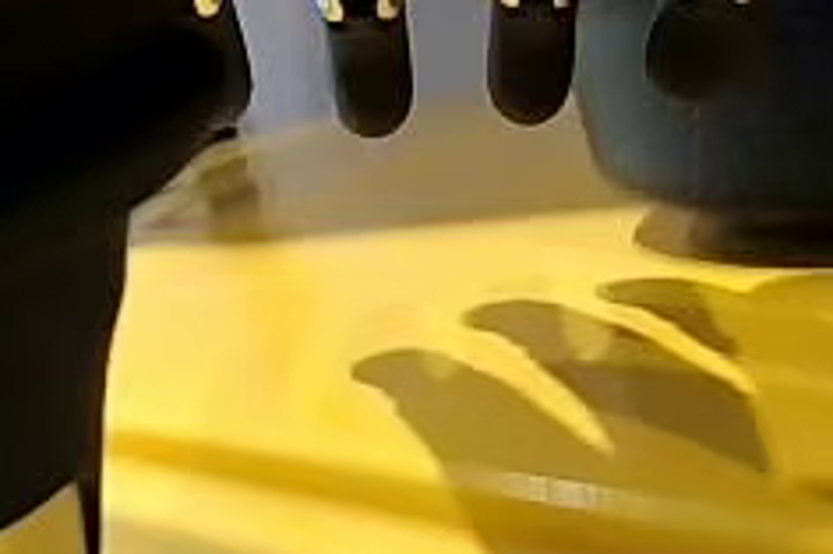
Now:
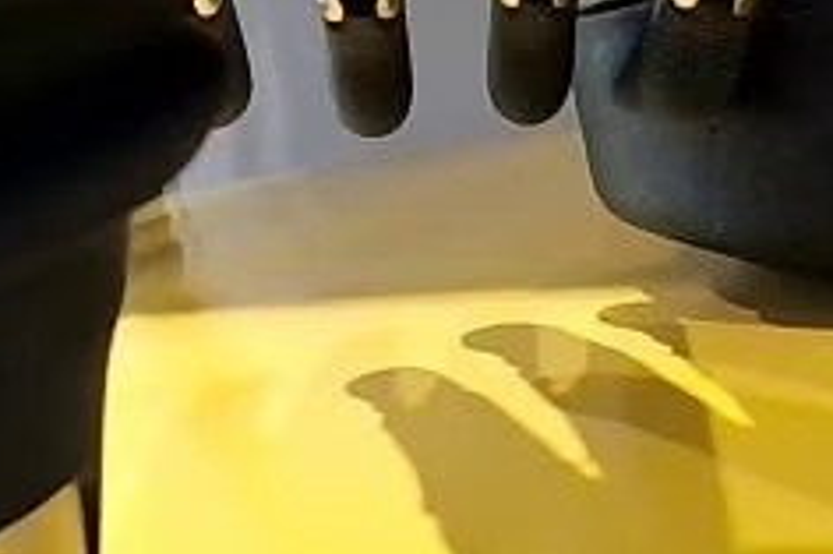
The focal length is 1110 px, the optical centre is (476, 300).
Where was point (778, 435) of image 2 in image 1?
[788, 339]
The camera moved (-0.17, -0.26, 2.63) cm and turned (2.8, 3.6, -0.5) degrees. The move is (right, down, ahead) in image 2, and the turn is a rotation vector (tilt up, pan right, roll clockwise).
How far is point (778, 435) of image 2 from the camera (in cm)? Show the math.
Same point in image 1: (788, 339)
Lens distortion: small
Corrected for the turn = (788, 339) rotated by (-2.8, -3.6, 0.5) degrees = (714, 395)
Shift in x = 714 - 778 = -64 px
Pixels from centre = 714 - 476 = 238 px
Depth = (focal length · move right - pixels from centre · move ahead) / shift = (1110 · (-0.17) - 238 · 2.63) / (-64) = (-188.7 - 625.94) / (-64) = -814.64 / (-64) = 12.7 cm
